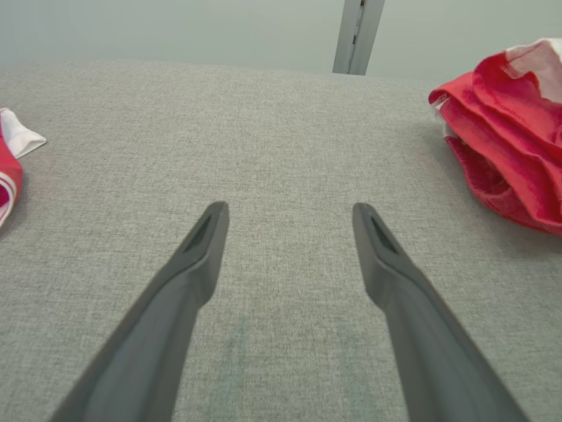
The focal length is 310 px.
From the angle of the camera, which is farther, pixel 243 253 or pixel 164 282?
pixel 243 253

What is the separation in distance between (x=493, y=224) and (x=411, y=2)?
1.823ft

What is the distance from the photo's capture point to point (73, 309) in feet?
0.47

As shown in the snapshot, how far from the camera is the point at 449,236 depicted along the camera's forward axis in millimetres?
187

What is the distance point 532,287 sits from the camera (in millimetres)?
167

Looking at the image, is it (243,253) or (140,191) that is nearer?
(243,253)

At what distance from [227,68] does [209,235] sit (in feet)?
1.07

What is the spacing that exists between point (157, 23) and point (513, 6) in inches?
27.50

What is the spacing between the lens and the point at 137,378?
5.8 cm

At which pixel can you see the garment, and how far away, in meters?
(547,162), 0.157 meters

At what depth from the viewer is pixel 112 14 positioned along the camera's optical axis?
1.822 ft

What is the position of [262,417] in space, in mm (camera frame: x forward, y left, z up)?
(125, 7, -82)

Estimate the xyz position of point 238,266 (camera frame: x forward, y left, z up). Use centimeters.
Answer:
(16.4, 2.2, -2.9)

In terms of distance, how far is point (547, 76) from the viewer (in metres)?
0.18

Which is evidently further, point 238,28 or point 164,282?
point 238,28

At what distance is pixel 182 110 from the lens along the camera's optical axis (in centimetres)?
26.5

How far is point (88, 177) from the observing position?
199 mm

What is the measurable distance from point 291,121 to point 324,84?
0.10 m
